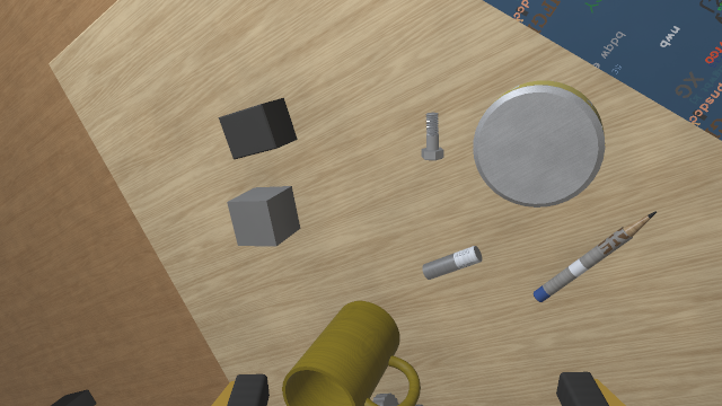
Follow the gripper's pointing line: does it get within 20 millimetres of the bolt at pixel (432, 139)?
no

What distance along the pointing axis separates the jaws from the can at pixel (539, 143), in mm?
approximately 229 millimetres

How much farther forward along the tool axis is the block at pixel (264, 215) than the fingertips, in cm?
approximately 30.1 centimetres

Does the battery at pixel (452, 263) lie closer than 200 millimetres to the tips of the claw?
no

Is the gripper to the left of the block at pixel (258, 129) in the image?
no

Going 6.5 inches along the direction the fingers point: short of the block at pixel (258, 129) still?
yes

